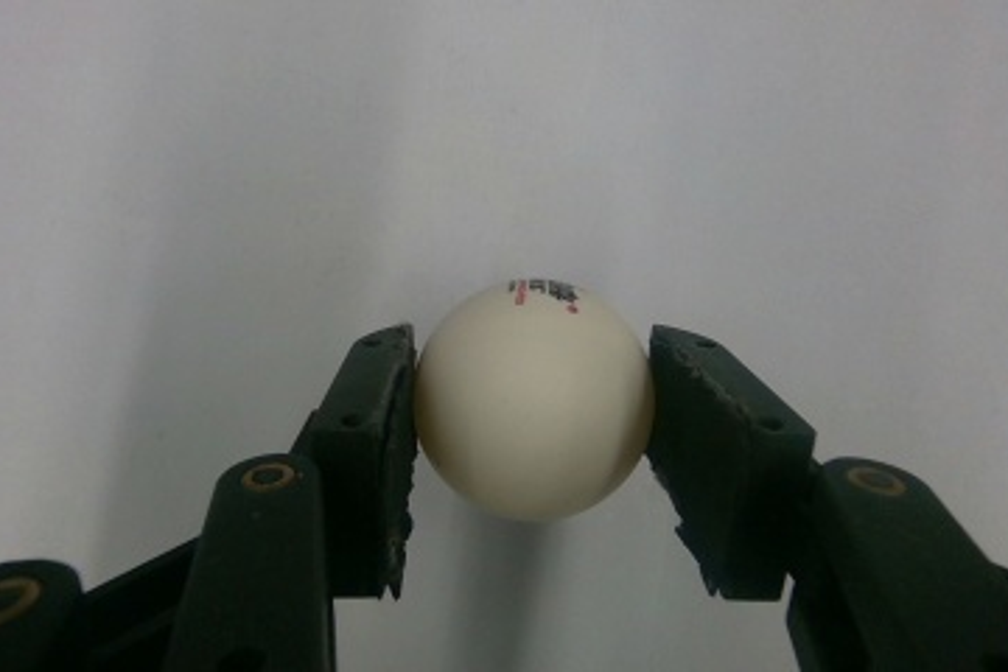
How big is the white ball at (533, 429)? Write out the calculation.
True span ≈ 3.2 cm
Edge pixels: (533, 281), (533, 519)
Span in pixels = 519 − 281 = 238 px
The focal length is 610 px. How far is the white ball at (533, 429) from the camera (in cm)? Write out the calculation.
Distance from the camera = focal length × true span ÷ span in pixels = 610 × 3.2 ÷ 238 = 8.2 cm
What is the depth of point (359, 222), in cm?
14.8
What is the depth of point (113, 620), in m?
0.06
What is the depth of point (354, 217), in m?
0.15
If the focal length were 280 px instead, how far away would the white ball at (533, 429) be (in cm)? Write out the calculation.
Distance from the camera = focal length × true span ÷ span in pixels = 280 × 3.2 ÷ 238 = 3.8 cm
